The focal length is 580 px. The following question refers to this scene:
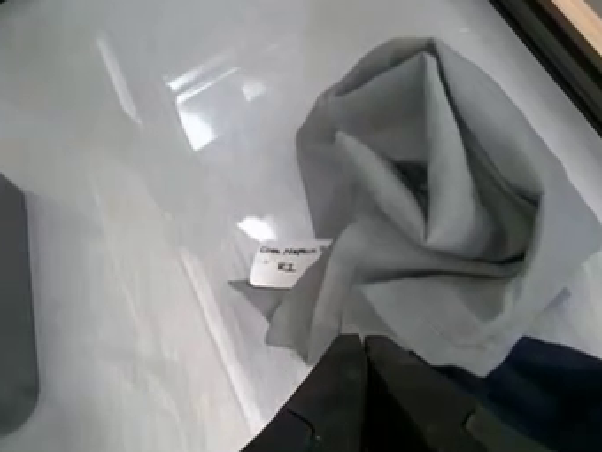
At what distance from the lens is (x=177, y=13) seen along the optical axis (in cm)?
44.6

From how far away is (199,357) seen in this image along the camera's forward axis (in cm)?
33.3

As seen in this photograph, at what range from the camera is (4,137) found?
44.8cm

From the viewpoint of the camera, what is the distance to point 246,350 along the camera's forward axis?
0.33 m

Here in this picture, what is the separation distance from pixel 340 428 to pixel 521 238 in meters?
0.22

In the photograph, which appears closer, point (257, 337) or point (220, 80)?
point (257, 337)

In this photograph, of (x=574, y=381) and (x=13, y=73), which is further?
(x=13, y=73)

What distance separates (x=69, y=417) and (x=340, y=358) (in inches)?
11.99

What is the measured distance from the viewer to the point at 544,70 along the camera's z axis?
34.1 cm

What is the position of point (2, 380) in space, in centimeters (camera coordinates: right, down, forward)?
(-17.9, 9.3, 34.2)

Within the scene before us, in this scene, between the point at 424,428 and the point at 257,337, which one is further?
the point at 257,337

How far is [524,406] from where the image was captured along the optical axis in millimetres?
259

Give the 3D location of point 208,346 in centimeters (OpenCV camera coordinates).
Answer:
(-5.4, 7.1, 33.4)

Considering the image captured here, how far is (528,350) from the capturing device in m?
0.26

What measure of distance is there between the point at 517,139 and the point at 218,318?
19.2 cm

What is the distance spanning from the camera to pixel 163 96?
0.42 metres

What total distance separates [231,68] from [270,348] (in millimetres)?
201

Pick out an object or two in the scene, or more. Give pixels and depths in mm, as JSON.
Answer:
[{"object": "grey cloth", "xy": [447, 206], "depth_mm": 247}]
